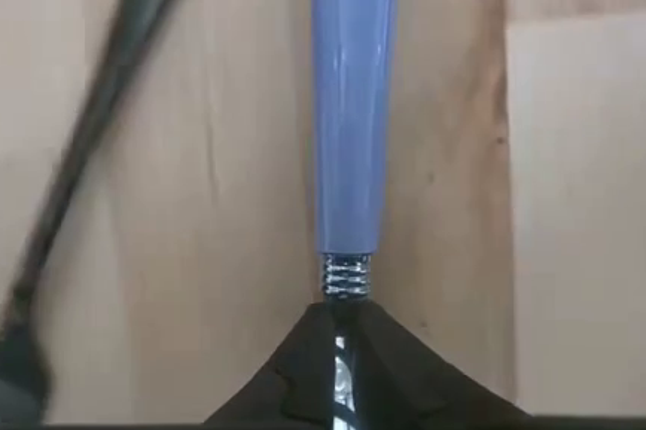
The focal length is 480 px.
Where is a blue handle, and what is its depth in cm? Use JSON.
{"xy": [347, 106], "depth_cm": 9.5}
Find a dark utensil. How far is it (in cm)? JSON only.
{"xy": [69, 180], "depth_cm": 11.2}
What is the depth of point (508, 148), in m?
0.103
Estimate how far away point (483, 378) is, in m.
0.110
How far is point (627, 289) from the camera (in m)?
0.105
